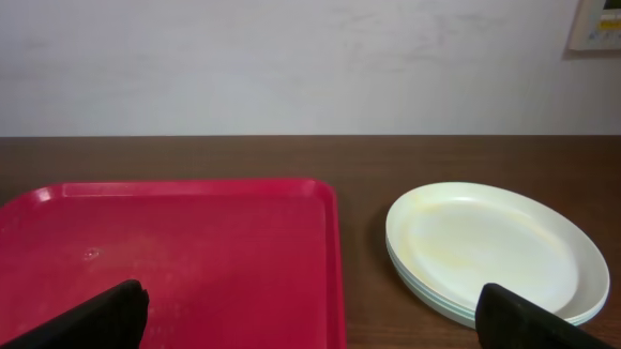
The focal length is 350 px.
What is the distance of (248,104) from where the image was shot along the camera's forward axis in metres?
0.609

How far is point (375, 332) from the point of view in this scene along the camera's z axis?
0.278 metres

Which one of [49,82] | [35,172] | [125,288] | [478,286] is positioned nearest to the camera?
[125,288]

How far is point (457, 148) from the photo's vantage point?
0.557 m

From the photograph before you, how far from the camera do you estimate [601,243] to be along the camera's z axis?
35.4cm

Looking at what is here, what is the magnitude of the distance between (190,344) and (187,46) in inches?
18.42

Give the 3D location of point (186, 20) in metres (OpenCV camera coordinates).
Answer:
(-0.198, -0.246, 0.550)

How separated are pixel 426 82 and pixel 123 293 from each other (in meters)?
0.563

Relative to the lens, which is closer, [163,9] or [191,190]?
[191,190]

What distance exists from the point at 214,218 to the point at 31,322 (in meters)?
0.188

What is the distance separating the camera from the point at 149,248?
0.372 m

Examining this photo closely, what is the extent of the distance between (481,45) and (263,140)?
1.248ft

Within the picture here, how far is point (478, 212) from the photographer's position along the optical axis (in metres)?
0.390

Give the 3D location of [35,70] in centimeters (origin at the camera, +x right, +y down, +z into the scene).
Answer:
(-49.0, -18.7, 61.1)

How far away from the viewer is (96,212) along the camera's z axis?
43.6 centimetres

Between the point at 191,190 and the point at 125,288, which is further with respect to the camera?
the point at 191,190

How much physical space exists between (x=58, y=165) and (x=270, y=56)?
0.389 m

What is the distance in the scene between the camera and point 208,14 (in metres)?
0.543

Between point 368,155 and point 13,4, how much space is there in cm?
62.9

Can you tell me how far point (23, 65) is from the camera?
0.609 metres

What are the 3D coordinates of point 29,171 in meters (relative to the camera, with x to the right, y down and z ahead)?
(-0.447, -0.004, 0.545)

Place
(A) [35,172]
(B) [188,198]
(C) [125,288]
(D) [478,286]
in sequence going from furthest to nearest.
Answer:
(A) [35,172]
(B) [188,198]
(D) [478,286]
(C) [125,288]

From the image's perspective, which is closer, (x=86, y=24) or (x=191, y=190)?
(x=191, y=190)
